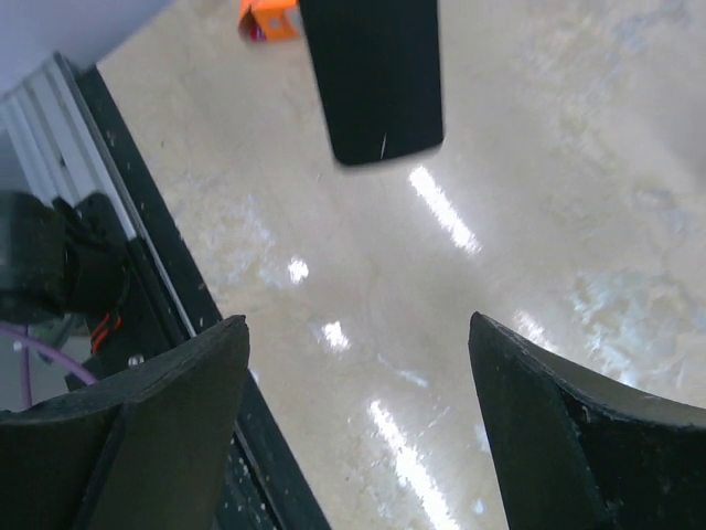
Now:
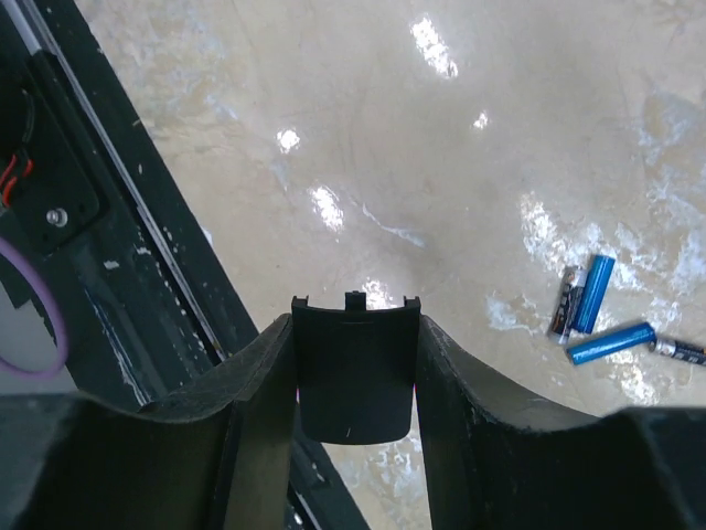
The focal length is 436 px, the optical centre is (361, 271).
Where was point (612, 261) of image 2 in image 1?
hidden
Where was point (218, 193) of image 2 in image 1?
[265, 343]
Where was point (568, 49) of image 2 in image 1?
[519, 244]
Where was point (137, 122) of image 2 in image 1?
[202, 286]
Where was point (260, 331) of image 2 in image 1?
[296, 457]
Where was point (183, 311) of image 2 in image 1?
[232, 441]
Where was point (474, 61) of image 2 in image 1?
[455, 251]
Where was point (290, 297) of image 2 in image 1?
[322, 426]
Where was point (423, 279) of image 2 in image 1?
[426, 412]
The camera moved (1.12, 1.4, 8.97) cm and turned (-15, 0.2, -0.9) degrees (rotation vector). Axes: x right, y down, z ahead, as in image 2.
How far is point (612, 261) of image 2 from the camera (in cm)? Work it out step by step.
In image 1: hidden, so can't triangulate
Estimated depth: about 22.7 cm
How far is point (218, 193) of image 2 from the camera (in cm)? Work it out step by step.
In image 1: (265, 343)
Lens distortion: small
Corrected for the turn = (265, 343) rotated by (15, -0.2, 0.9) degrees = (264, 227)
Disparity in x = 264 - 218 = 46 px
Pixels from centre = 264 - 361 = -97 px
Depth = (focal length * move right - pixels from centre * move ahead) / disparity = (436 * 1.12 - (-97) * 8.97) / 46 = (488.32 - (-870.09)) / 46 = 1358.41 / 46 = 29.5 cm
